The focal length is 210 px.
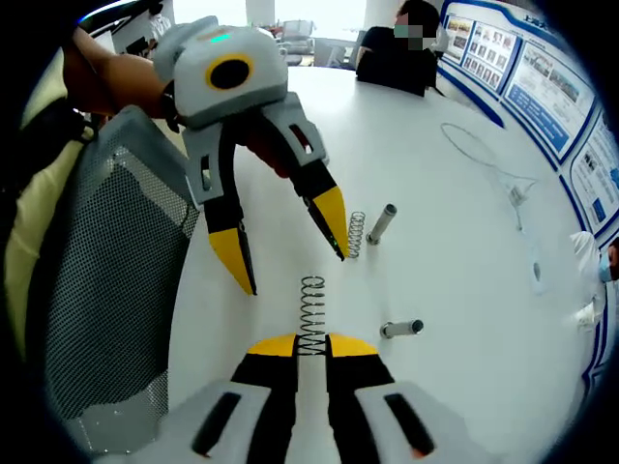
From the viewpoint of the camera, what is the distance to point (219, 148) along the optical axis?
0.119 meters

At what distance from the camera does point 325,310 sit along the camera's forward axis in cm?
18.4

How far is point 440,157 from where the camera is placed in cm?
30.9

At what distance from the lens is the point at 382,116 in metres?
0.356

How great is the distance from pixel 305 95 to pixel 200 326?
0.480 meters

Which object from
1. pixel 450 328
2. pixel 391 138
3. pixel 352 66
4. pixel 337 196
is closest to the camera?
pixel 337 196

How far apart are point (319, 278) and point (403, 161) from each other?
9.17 inches

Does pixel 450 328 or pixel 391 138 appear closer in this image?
pixel 450 328

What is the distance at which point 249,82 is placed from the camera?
0.301 feet

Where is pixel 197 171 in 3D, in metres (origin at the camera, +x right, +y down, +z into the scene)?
(-0.078, -0.046, 0.118)

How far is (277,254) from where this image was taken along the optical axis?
208 mm

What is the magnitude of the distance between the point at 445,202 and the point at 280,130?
0.846 ft

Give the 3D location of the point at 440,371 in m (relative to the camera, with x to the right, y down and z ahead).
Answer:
(0.138, 0.144, 0.153)

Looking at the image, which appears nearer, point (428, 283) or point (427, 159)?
point (428, 283)

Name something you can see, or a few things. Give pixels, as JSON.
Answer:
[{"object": "mesh chair", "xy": [105, 279]}]

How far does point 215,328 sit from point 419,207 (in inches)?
11.16

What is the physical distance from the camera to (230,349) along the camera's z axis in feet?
0.529

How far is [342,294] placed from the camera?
19.2 cm
